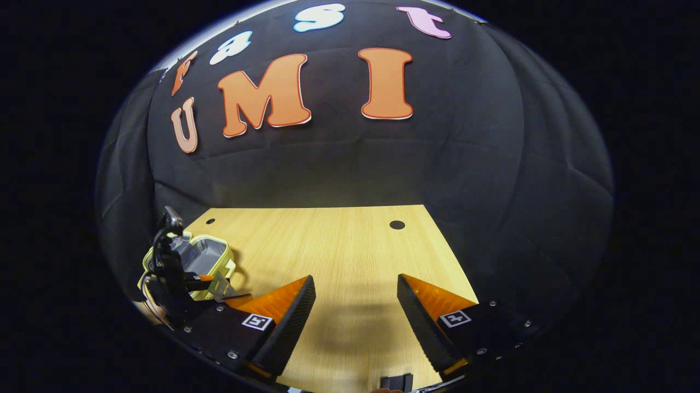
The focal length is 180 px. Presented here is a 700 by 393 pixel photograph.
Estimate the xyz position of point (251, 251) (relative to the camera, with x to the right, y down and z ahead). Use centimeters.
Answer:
(-31.2, 17.8, 47.1)

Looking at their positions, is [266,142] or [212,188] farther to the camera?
[212,188]

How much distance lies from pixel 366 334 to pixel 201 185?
3.134 feet

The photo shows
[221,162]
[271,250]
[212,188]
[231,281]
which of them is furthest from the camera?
[212,188]

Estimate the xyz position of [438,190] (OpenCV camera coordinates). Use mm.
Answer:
(343, -51, 629)

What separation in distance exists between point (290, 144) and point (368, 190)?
335 millimetres

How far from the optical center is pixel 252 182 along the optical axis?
0.635 m

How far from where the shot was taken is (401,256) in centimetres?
43.2

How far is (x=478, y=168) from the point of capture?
54.2 cm

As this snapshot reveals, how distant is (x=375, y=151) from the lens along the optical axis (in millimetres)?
548

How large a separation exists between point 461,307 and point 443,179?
0.616 meters

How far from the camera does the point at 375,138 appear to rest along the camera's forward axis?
1.704ft

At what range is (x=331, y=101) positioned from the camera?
17.48 inches

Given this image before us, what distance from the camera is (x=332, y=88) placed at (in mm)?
416

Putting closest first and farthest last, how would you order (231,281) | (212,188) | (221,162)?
(231,281) → (221,162) → (212,188)

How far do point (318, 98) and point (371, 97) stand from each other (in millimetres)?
157

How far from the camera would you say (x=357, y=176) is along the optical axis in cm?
61.1

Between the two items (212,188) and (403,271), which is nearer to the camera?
(403,271)

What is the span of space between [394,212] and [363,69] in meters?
0.570

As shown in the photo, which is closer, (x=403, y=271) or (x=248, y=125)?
(x=403, y=271)

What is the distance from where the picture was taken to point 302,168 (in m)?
0.596

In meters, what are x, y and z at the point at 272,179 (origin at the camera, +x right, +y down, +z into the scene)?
(-0.304, -0.096, 0.627)

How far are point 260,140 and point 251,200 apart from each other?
1.061ft
